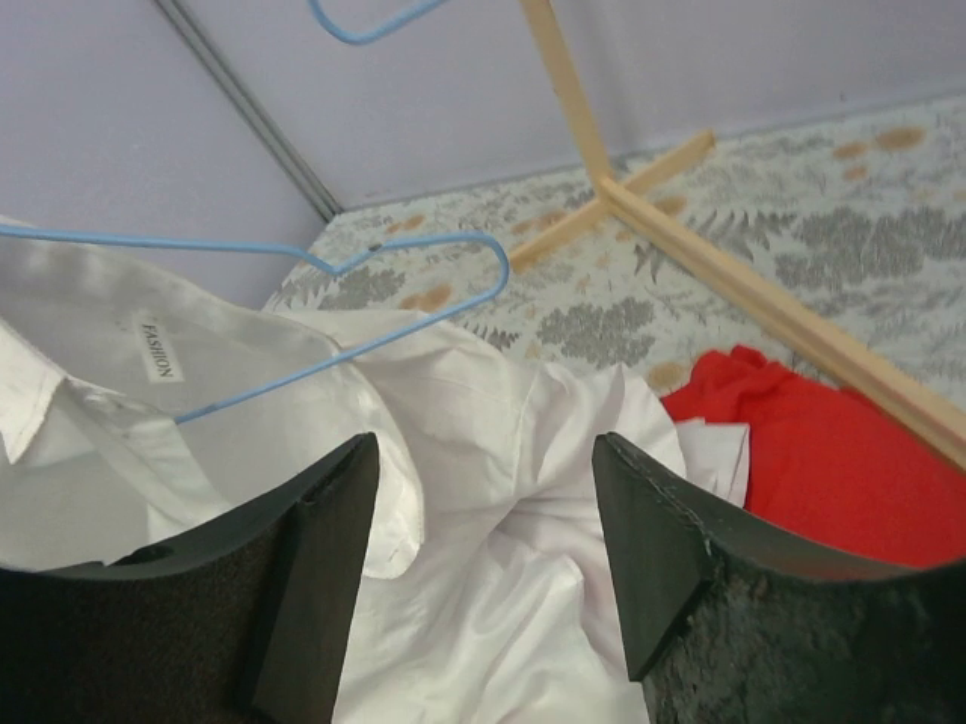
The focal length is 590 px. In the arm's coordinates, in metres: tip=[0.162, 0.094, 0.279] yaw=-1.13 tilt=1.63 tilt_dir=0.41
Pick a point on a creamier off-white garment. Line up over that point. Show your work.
Creamier off-white garment: pixel (541, 649)
Going straight down, the gripper lands at: (713, 710)
Error right in the picture ≈ -0.070 m
Error up in the picture ≈ 0.021 m
Picture right, in the arm's axes = (cos(yaw), sin(yaw)) = (cos(-1.13), sin(-1.13)) = (0.427, -0.904)
Picture up, in the arm's axes = (-sin(yaw), cos(yaw)) = (0.904, 0.427)
Move = error right · picture right + error up · picture up = -0.070 · (0.427, -0.904) + 0.021 · (0.904, 0.427) = (-0.011, 0.072) m
New position = tip + move = (0.162, 0.094) + (-0.011, 0.072) = (0.151, 0.166) m
Length of the move = √((-0.011)² + 0.072²) = 0.073 m
Already lined up (within 0.02 m)? 0.073 ≥ 0.02, so no
